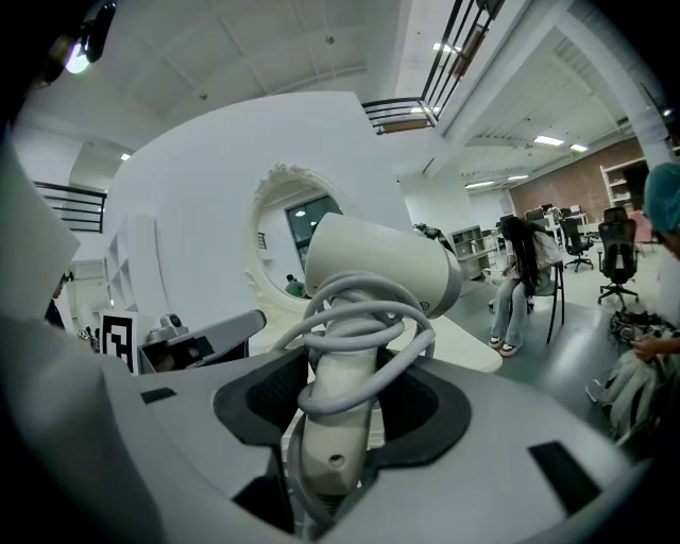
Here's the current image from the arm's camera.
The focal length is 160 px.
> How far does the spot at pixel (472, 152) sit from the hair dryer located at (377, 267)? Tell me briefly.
Close to 3900mm.
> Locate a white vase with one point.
I don't see the white vase anywhere in the frame.
